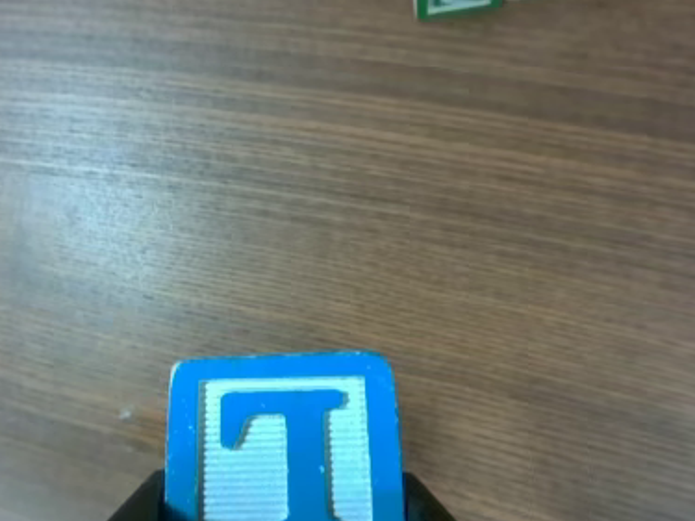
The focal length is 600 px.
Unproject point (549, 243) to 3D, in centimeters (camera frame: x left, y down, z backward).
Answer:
(-7.2, -0.6, -22.5)

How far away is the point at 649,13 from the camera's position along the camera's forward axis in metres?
0.228

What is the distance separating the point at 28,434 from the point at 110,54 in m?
0.167

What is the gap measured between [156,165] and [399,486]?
0.198m

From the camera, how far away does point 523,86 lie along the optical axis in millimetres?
231

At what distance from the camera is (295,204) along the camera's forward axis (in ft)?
0.777

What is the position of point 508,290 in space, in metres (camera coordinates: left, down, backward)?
(-0.058, 0.011, -0.225)

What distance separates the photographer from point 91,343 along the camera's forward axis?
9.52 inches

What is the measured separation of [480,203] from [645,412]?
0.092m

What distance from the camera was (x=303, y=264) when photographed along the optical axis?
235 millimetres

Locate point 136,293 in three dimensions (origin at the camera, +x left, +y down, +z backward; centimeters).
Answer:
(8.8, 1.4, -24.1)

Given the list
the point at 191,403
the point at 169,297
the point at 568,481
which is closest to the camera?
the point at 191,403

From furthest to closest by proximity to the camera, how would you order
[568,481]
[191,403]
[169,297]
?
1. [169,297]
2. [568,481]
3. [191,403]

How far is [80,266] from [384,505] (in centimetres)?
20.5

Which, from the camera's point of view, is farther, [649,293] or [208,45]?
[208,45]

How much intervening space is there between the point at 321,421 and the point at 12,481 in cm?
22.4

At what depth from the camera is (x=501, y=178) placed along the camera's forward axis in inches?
9.02

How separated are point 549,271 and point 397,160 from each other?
0.069 m

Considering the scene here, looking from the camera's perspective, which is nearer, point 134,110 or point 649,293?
point 649,293

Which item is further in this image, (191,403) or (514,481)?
(514,481)

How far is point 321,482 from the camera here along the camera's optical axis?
3.15 inches

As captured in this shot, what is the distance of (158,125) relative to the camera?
0.808 ft

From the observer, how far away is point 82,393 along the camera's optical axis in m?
0.241
